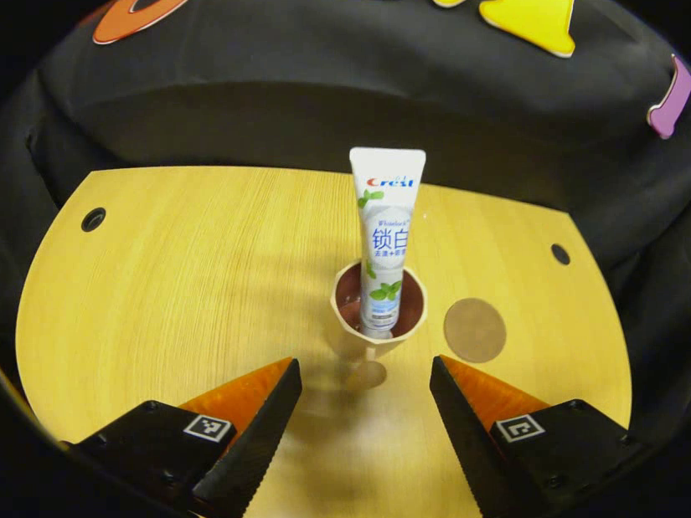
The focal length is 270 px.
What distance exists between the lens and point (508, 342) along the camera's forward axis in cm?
26.9

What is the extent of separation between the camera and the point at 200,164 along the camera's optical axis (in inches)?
13.79

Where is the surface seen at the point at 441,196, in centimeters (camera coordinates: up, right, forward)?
(11.9, 15.8, 41.2)

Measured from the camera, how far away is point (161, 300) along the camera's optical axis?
0.247m

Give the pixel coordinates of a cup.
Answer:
(351, 335)

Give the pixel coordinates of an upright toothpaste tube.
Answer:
(384, 233)

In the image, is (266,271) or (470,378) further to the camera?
(266,271)

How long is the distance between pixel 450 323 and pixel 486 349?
58 millimetres

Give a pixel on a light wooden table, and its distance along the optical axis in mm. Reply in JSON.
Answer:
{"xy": [190, 283], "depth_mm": 266}

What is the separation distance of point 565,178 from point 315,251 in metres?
0.463

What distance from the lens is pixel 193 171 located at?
1.231 ft

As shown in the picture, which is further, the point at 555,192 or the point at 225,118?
the point at 555,192

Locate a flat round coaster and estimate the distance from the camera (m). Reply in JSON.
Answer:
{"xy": [475, 330], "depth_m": 0.275}

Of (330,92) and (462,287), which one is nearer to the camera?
(330,92)

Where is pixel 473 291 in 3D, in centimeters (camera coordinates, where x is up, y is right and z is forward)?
(-4.8, 16.1, 30.9)

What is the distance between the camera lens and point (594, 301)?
325mm

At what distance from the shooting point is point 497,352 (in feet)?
0.854

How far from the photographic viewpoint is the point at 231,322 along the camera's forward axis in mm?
249

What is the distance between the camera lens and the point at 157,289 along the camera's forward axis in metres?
0.253

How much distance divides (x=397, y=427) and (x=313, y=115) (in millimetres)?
403

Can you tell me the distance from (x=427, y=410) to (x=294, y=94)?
420 millimetres
